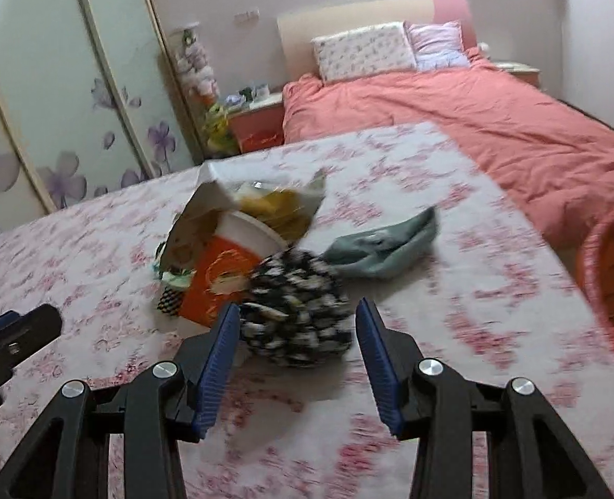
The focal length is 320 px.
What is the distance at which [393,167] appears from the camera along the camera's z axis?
0.380 metres

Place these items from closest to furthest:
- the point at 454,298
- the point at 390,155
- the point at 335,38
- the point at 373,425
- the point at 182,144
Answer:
the point at 373,425, the point at 454,298, the point at 390,155, the point at 335,38, the point at 182,144

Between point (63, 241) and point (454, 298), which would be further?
point (63, 241)

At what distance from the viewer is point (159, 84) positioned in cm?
188.3

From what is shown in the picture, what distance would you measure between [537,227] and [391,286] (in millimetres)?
570

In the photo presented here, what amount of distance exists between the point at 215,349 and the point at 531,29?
3200 millimetres

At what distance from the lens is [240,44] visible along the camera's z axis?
198.1 cm

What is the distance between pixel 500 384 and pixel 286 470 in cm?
13.5

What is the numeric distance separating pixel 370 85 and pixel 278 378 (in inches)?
74.61

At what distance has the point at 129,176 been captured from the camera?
154.7cm

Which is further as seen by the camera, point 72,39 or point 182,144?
point 182,144

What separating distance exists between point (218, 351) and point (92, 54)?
188.8 cm

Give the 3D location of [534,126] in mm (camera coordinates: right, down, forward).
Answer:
(891, -459, 951)

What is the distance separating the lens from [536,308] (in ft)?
0.615

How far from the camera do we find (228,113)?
2.048m

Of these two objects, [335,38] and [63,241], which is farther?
[335,38]

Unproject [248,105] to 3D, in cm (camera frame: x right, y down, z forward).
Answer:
(-40.1, -98.7, 203.3)

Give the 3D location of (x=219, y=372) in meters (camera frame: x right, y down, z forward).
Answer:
(-0.026, 0.038, 0.091)

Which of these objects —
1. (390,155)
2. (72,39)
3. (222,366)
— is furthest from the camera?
(72,39)

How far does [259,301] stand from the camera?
0.568ft

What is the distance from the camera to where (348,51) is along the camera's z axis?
183.2 cm

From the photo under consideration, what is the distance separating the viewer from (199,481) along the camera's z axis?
0.488 feet

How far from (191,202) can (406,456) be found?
0.635ft
